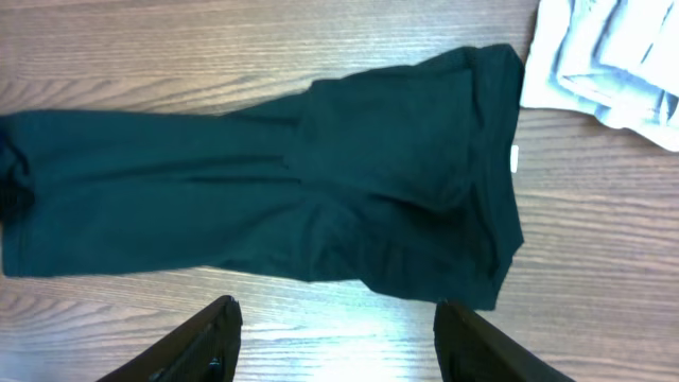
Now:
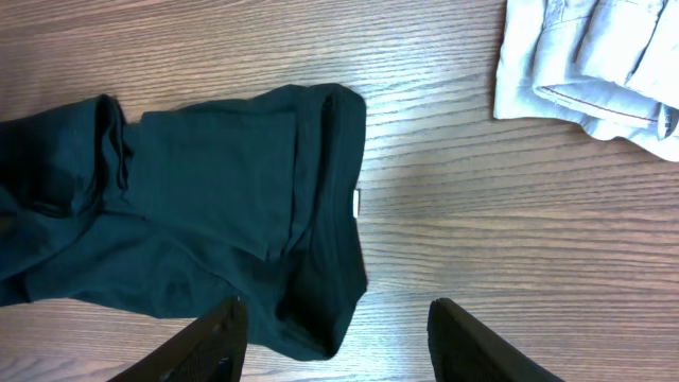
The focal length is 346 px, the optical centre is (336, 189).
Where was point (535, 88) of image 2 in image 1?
[559, 78]
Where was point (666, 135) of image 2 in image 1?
[666, 122]
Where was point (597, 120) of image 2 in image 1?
[610, 109]
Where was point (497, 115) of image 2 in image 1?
[522, 103]
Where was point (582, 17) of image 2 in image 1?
[603, 18]
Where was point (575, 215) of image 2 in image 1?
[585, 198]
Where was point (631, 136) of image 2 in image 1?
[638, 128]
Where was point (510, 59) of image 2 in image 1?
[538, 55]
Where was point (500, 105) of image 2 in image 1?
[526, 95]
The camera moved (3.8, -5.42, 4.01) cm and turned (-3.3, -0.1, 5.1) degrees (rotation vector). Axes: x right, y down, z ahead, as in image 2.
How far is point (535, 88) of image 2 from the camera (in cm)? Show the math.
In image 1: (559, 78)
Lens distortion: small
With the camera's turn undone = (559, 78) rotated by (3.3, 0.1, -5.1) degrees = (553, 35)
Shift in y = 35 − 88 = -53 px
Pixels from centre = 35 − 189 = -154 px
Depth = (focal length × move down − pixels from centre × move ahead) / shift = (346 × (-5.42) − (-154) × 4.01) / (-53) = (-1875.32 − (-617.54)) / (-53) = -1257.78 / (-53) = 23.7 cm
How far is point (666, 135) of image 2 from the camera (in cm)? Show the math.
In image 1: (666, 122)
Lens distortion: small
With the camera's turn undone = (666, 122) rotated by (3.3, 0.1, -5.1) degrees = (664, 71)
Shift in y = 71 − 135 = -64 px
Pixels from centre = 71 − 189 = -118 px
Depth = (focal length × move down − pixels from centre × move ahead) / shift = (346 × (-5.42) − (-118) × 4.01) / (-64) = (-1875.32 − (-473.18)) / (-64) = -1402.14 / (-64) = 21.9 cm
